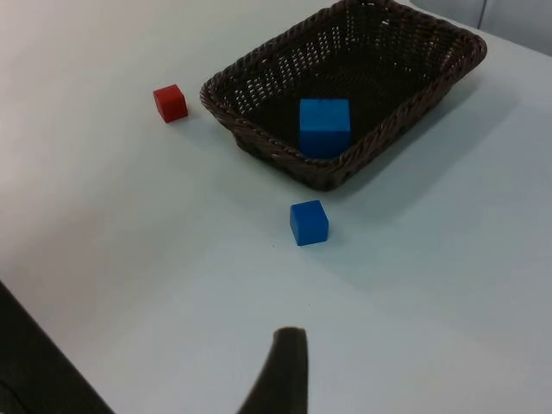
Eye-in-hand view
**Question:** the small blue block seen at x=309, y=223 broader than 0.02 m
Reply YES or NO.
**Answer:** YES.

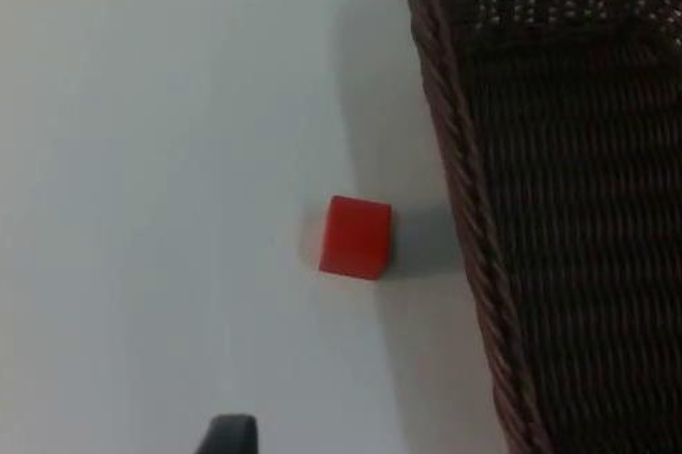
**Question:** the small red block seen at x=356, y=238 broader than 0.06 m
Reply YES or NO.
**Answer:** NO.

